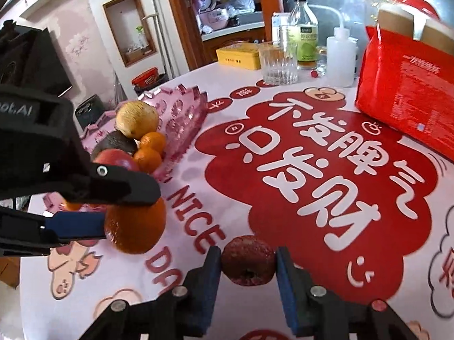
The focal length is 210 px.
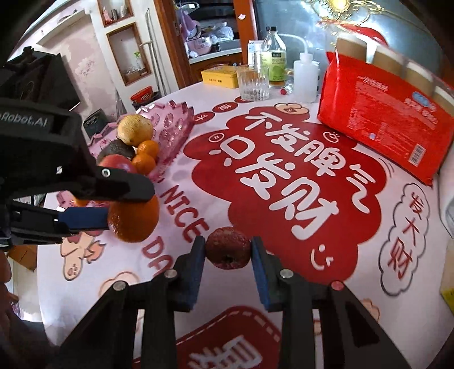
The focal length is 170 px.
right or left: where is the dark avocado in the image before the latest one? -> left
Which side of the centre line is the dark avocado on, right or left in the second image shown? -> left
